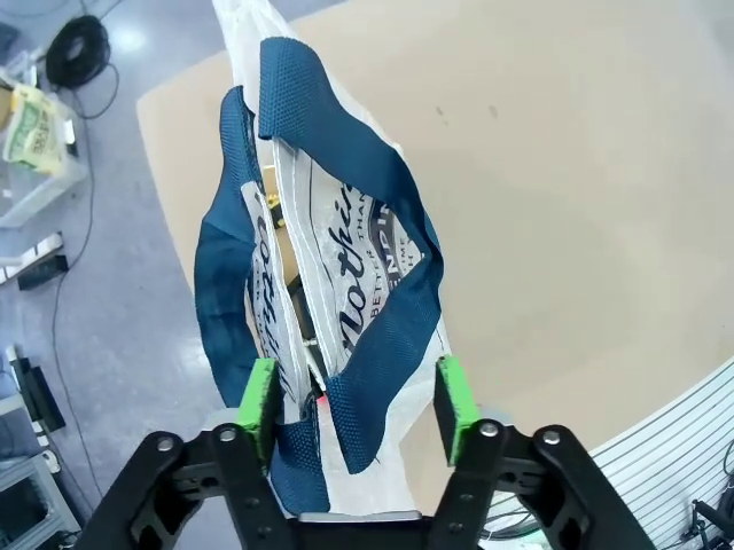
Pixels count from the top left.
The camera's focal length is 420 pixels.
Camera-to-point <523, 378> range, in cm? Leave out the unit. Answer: 41.6
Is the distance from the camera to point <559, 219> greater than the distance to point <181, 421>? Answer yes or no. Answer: No
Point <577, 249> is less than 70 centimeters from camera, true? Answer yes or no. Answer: Yes
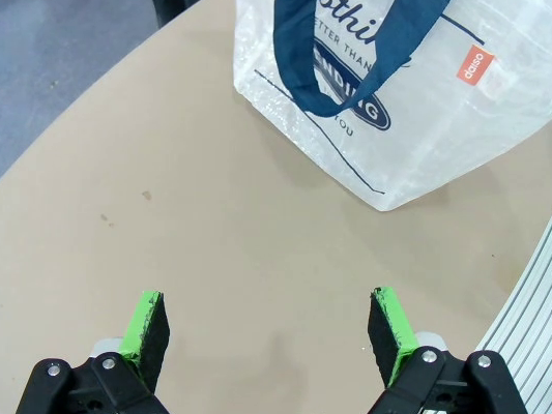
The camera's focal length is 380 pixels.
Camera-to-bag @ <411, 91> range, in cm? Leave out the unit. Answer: 26.3
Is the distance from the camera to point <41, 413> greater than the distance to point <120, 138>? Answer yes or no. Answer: No
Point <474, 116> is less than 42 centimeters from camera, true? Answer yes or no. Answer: Yes
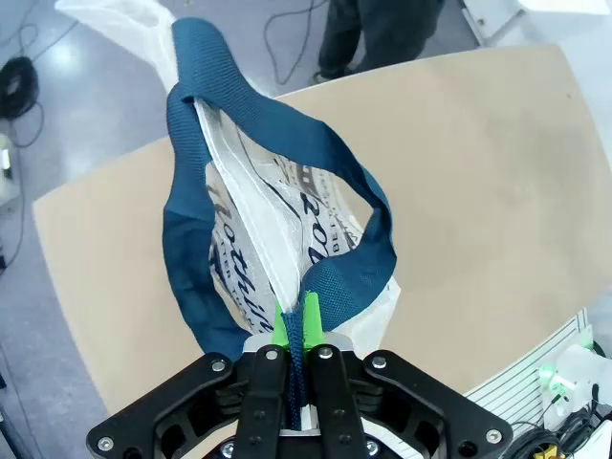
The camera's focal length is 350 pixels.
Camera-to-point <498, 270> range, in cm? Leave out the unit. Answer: 55.0
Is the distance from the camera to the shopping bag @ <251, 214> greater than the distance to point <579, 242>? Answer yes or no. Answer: No
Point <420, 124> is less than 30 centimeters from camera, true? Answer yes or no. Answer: No
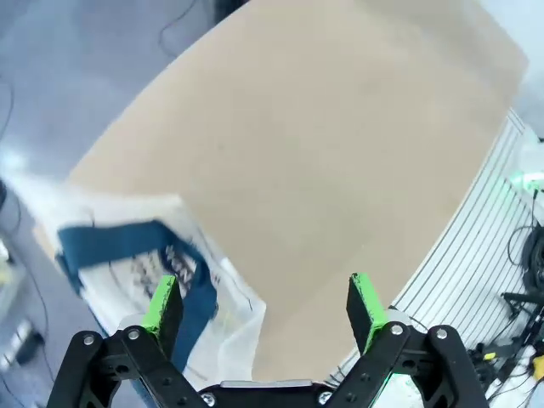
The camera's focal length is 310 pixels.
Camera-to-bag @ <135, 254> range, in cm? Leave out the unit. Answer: 30.2
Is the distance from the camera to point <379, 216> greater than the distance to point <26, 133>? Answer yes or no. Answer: No
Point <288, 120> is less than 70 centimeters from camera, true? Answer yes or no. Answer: Yes
